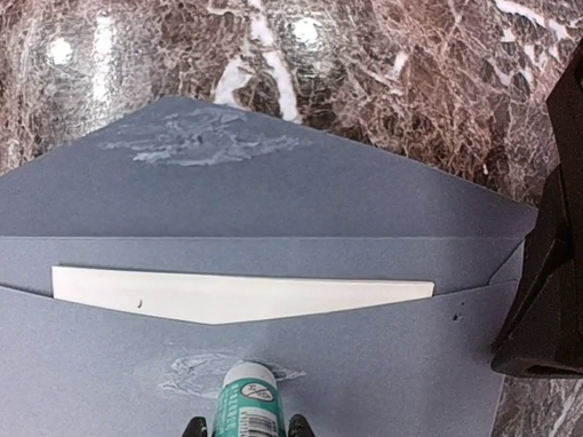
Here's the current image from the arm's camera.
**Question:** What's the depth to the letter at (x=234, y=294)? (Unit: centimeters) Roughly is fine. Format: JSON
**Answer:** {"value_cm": 12}

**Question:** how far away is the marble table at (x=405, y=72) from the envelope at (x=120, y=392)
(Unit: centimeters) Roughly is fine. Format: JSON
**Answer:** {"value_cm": 15}

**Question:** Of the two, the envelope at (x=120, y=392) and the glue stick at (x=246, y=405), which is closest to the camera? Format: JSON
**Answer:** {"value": "glue stick"}

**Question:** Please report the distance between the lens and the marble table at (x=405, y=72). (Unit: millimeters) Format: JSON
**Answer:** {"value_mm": 113}

